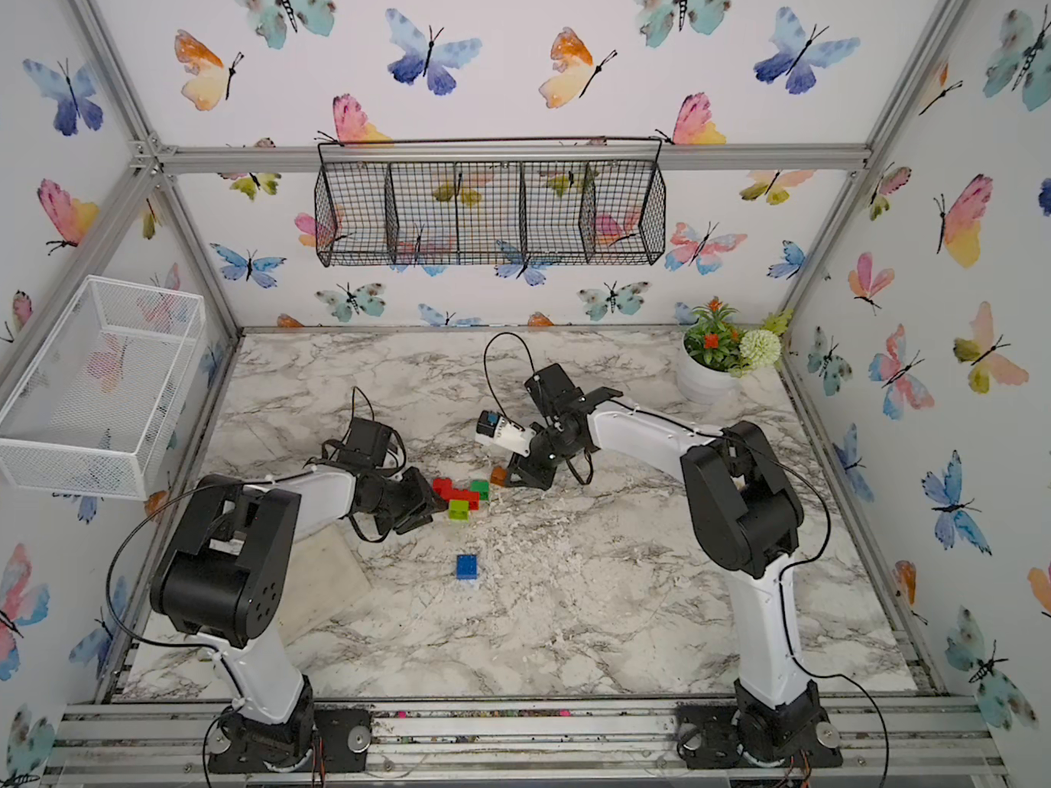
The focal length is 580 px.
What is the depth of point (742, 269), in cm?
115.4
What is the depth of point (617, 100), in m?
0.909
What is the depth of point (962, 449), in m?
0.809
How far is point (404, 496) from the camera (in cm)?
86.2
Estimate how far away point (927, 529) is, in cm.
85.8
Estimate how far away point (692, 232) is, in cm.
109.3
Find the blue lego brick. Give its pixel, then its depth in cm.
(468, 565), 89.1 cm
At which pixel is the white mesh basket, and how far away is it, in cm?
(108, 388), 88.5 cm
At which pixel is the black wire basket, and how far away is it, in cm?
(415, 199), 99.2 cm
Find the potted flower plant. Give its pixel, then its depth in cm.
(714, 355), 100.7 cm
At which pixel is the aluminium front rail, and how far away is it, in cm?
(85, 742), 76.4 cm
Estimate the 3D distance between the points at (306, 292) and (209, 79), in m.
0.431
